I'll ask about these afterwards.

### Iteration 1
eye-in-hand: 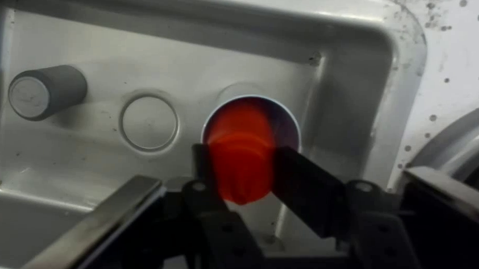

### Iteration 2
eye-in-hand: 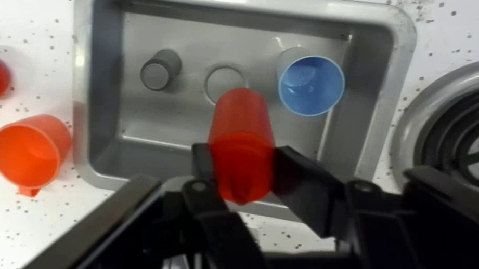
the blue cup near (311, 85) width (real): 0.049 m
